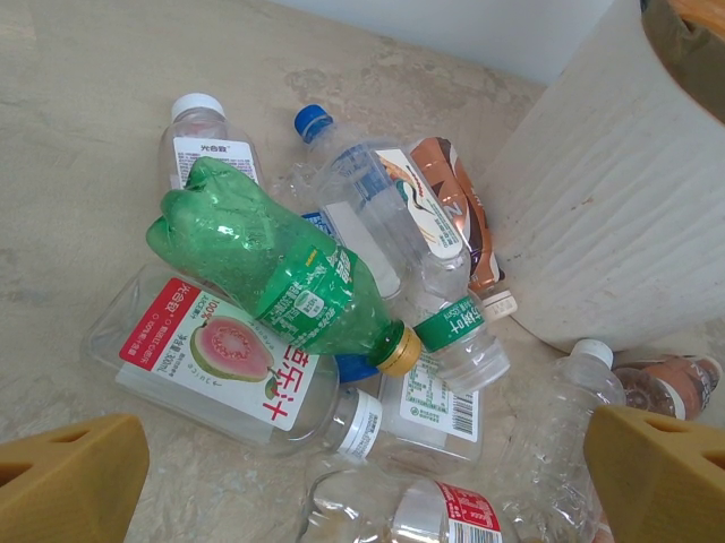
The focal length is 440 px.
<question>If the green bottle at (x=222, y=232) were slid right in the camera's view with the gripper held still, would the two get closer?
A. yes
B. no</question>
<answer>A.</answer>
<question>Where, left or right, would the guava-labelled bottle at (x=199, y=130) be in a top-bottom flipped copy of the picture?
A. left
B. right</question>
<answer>A.</answer>
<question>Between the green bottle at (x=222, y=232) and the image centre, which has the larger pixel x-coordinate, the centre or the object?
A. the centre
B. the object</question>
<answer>A.</answer>
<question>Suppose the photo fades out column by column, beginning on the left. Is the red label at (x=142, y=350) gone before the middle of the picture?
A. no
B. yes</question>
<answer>B.</answer>
